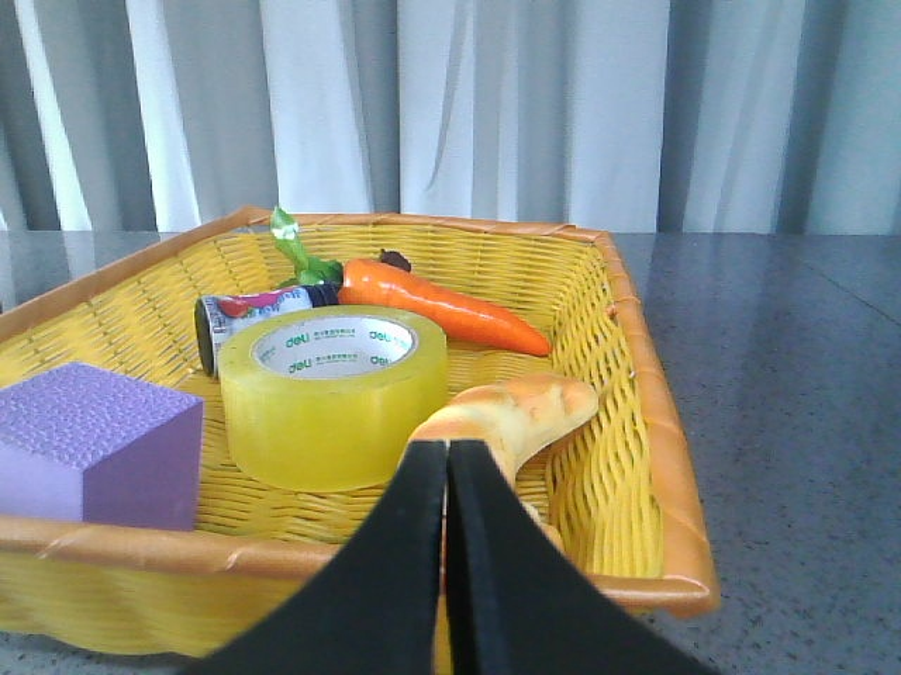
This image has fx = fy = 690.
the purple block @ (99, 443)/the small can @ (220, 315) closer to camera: the purple block
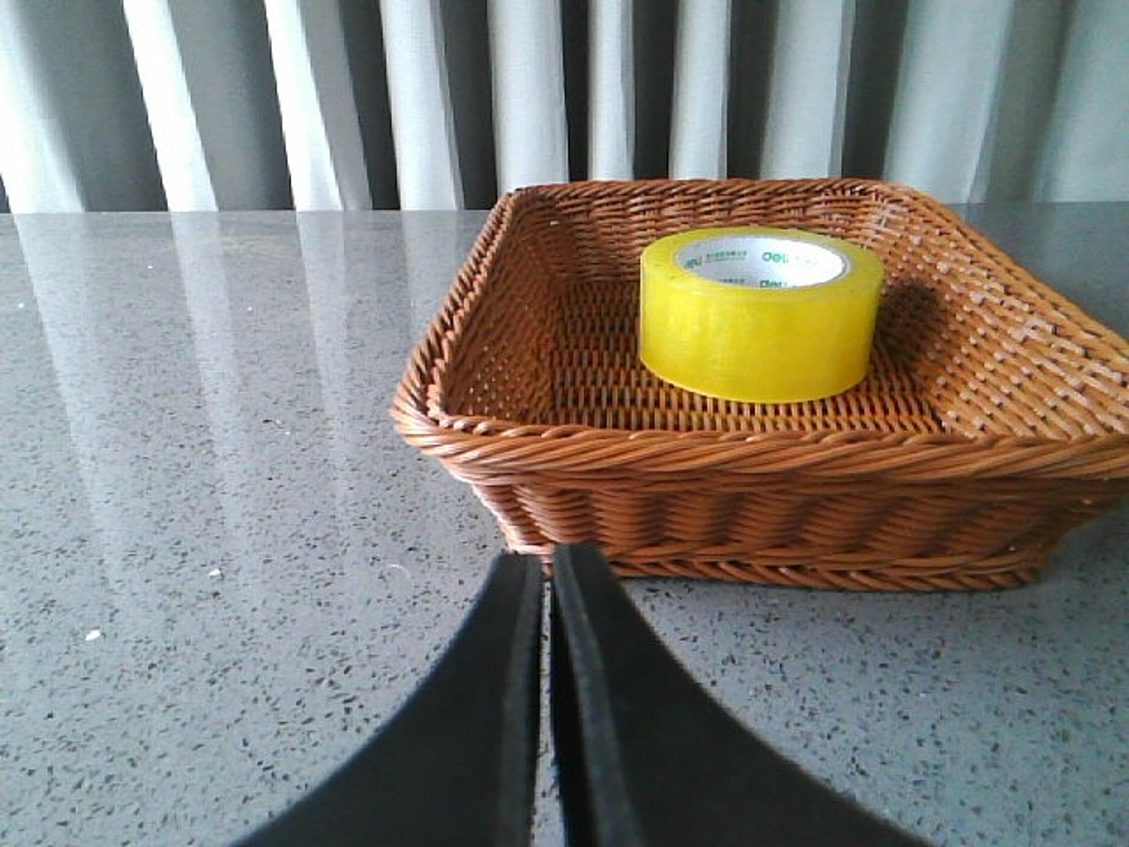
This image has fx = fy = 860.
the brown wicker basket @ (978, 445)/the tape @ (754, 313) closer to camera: the brown wicker basket
